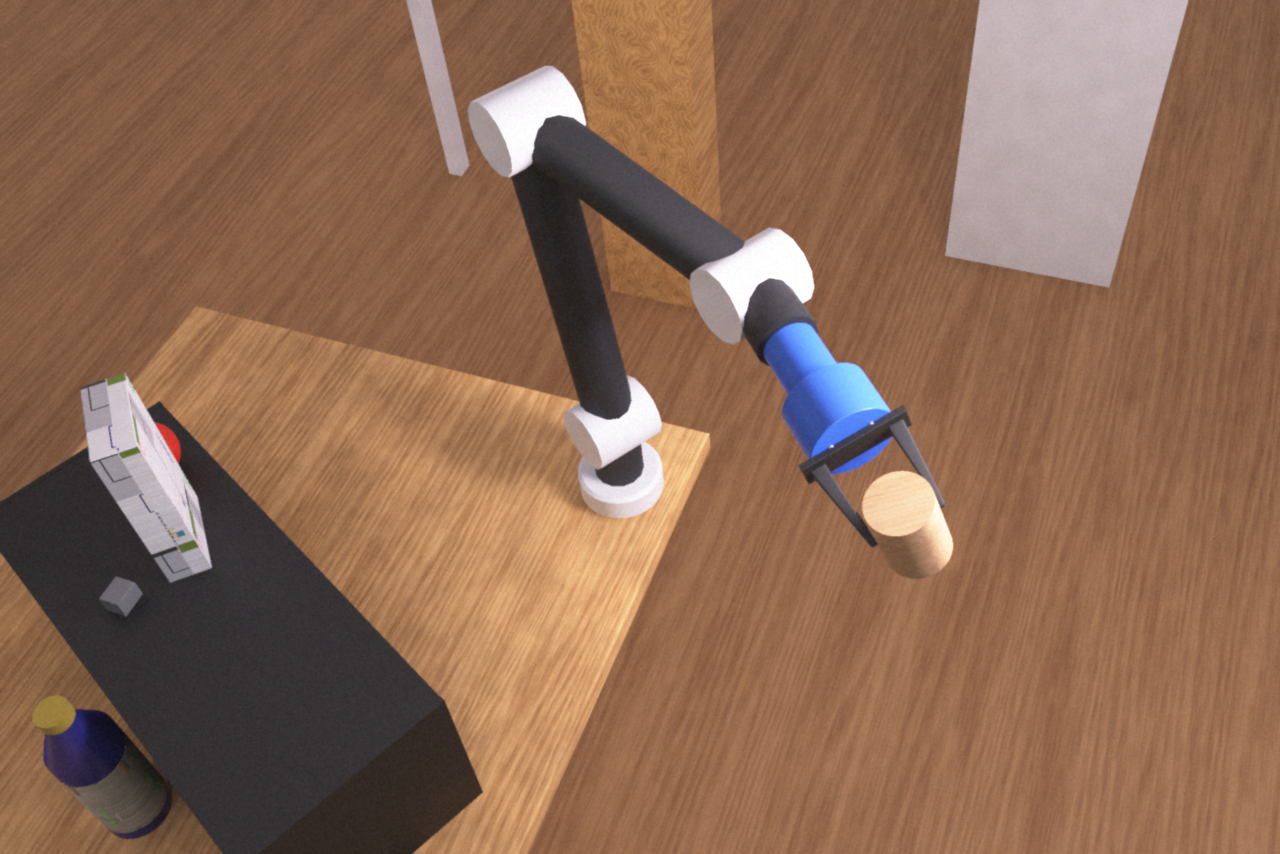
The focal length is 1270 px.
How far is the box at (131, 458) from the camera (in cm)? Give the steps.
Physical span ≈ 19.6 cm
Endpoints: (88, 385), (198, 572)
Span in the image = √((198 − 88)² + (572 − 385)²) = 217 px
Distance from the camera = focal length × physical span ÷ span in the image = 1270 × 19.6 ÷ 217 = 114.7 cm
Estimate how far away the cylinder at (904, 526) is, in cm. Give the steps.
Physical span ≈ 4.7 cm
Endpoints: (875, 538), (941, 512)
Span in the image = √((941 − 875)² + (538 − 512)²) = 71 px
Distance from the camera = focal length × physical span ÷ span in the image = 1270 × 4.7 ÷ 71 = 84.1 cm
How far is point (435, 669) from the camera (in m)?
1.280
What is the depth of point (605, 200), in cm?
106.4
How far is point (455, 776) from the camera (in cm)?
113.7
